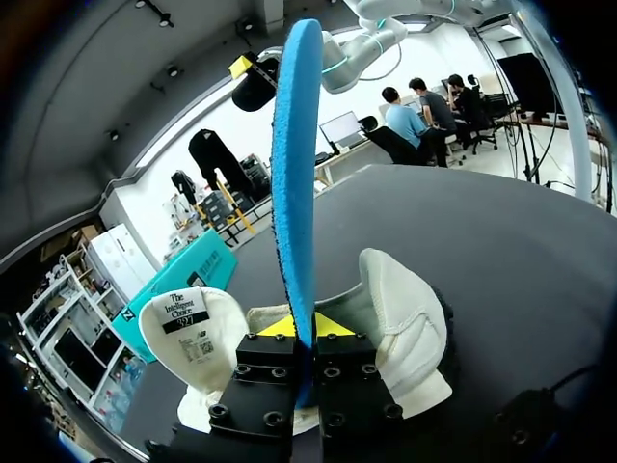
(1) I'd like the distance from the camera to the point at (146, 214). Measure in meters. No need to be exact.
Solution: 2.8 m
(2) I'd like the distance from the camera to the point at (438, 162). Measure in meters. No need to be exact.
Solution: 2.0 m
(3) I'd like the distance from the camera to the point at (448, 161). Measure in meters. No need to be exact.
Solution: 2.3 m
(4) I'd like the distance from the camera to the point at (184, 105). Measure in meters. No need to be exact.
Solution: 2.2 m
